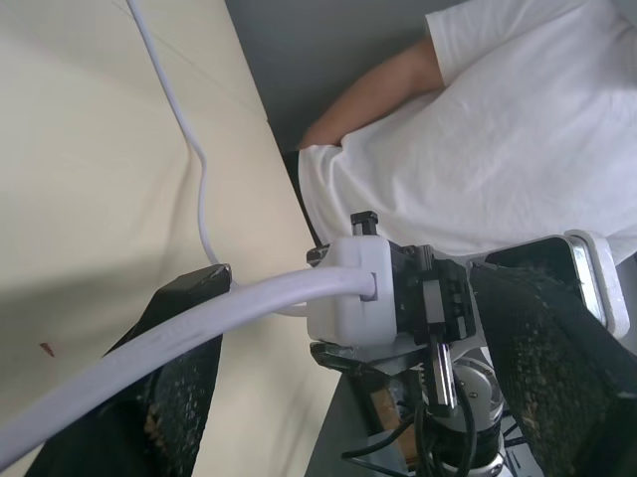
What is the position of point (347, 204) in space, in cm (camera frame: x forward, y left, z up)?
(66.4, -4.9, 6.1)

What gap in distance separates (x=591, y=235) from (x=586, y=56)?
1.761ft

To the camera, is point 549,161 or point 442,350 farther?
point 549,161

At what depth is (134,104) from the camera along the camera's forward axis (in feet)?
0.852

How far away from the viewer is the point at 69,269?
0.552ft

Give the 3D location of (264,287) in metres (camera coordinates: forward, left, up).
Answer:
(0.065, 0.009, -0.008)

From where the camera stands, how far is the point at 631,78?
1.743 feet

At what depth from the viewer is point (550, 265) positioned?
15.6 centimetres

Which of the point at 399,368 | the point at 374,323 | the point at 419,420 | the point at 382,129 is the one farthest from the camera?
the point at 382,129

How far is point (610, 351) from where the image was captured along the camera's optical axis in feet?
0.201

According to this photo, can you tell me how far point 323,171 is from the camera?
675 millimetres

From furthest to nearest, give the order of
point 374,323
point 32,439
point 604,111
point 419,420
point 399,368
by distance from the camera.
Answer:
1. point 604,111
2. point 419,420
3. point 399,368
4. point 374,323
5. point 32,439

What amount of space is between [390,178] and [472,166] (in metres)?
0.124

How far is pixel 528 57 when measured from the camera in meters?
0.559

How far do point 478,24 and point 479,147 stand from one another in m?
0.193

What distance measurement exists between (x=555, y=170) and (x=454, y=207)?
14.8 centimetres

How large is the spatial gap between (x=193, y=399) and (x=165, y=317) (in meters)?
0.017

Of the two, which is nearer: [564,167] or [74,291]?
[74,291]

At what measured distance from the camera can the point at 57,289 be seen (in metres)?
0.159

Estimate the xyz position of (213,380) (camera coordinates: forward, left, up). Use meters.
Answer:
(0.088, 0.024, -0.032)

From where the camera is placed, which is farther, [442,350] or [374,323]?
[442,350]

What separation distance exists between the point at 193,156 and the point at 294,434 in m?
0.234

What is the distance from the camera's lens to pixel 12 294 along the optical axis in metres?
0.141
